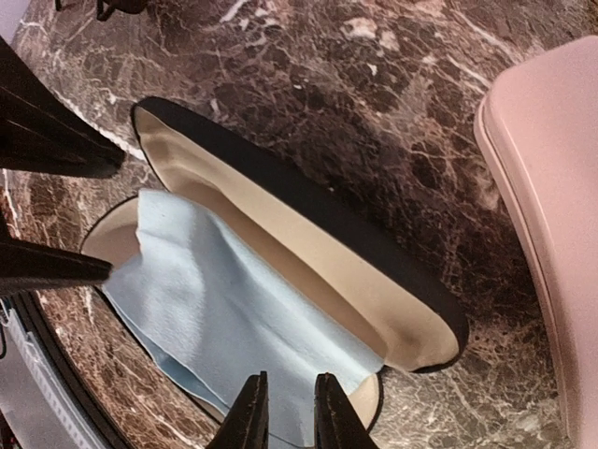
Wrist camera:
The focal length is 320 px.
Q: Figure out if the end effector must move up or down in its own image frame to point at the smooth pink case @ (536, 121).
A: up
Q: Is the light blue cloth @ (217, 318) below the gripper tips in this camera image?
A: no
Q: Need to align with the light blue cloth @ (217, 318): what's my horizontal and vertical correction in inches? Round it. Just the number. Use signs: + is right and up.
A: [-1, 0]
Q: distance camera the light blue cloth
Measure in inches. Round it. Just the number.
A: 4
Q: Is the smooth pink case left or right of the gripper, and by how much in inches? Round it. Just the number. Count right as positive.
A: 3
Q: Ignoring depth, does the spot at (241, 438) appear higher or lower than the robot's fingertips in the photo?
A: lower
